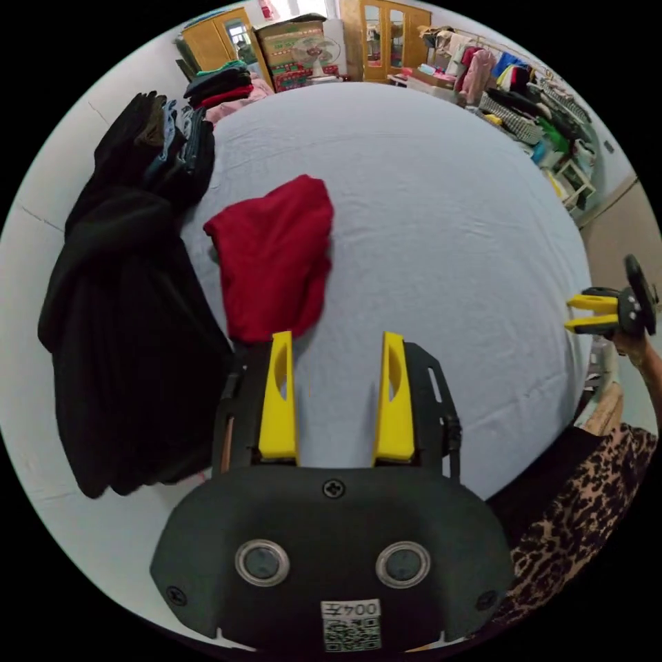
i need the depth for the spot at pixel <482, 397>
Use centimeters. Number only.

21.1

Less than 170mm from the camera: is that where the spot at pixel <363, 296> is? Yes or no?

No

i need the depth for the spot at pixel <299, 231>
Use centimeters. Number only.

19.7

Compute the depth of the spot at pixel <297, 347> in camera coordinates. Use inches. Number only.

9.4

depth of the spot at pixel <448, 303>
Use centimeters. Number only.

22.6

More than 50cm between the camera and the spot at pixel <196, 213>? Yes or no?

No

